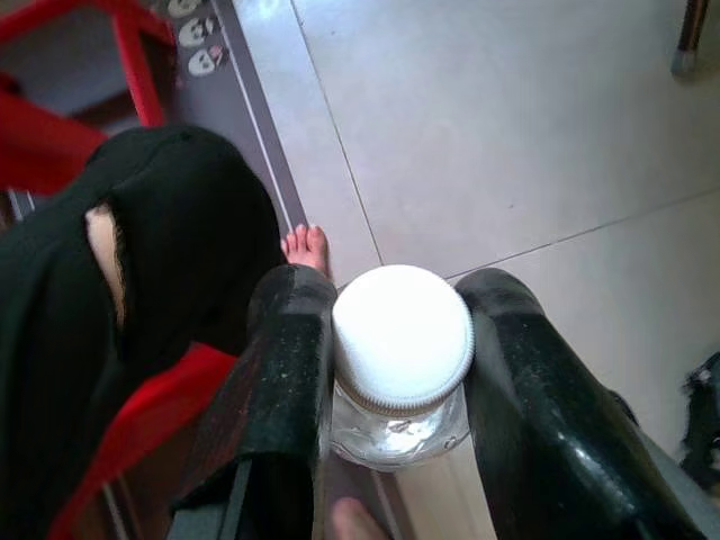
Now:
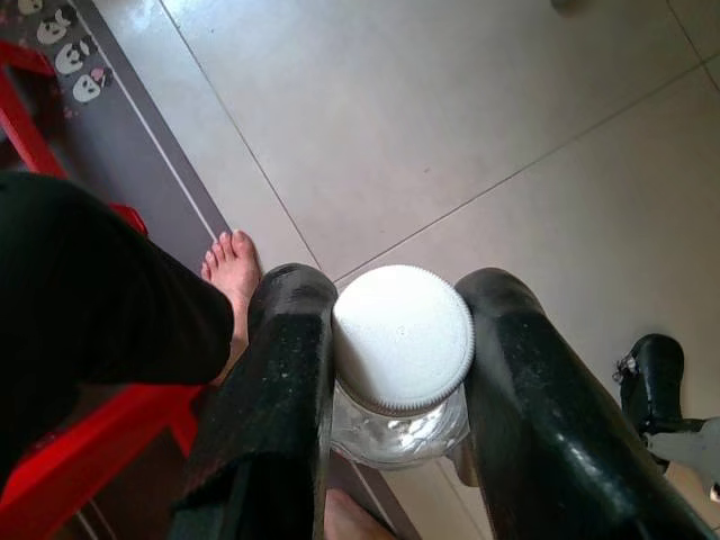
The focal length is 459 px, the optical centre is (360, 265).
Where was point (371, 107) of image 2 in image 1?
[471, 134]
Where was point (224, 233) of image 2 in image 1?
[301, 225]
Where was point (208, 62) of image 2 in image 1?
[322, 61]
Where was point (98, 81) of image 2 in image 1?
[214, 58]
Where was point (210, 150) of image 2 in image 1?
[305, 143]
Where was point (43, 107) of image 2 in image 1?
[157, 72]
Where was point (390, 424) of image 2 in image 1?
moved
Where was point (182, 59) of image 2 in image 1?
[298, 53]
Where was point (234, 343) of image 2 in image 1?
hidden
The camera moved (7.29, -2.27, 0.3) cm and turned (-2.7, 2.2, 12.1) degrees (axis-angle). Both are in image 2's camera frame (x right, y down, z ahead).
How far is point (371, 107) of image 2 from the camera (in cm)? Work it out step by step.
Match in image 1: (471, 134)
Lens distortion: small
Corrected for the turn = (471, 134) rotated by (2.7, -2.2, -12.1) degrees = (422, 93)
Parallax in x = 422 − 371 = 51 px
Pixels from centre = 422 − 360 = 62 px
Depth = (focal length × move right − pixels from centre × move ahead) / parallax = (459 × 7.29 − 62 × 0.3) / 51 = (3346.11 − 18.6) / 51 = 3327.51 / 51 = 65.2 cm
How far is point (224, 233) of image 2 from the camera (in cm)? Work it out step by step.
Match in image 1: (301, 225)
Lens distortion: small
Corrected for the turn = (301, 225) rotated by (2.7, -2.2, -12.1) degrees = (273, 218)
Parallax in x = 273 − 224 = 49 px
Pixels from centre = 273 − 360 = -87 px
Depth = (focal length × move right − pixels from centre × move ahead) / parallax = (459 × 7.29 − (-87) × 0.3) / 49 = (3346.11 − (-26.1)) / 49 = 3372.21 / 49 = 68.8 cm
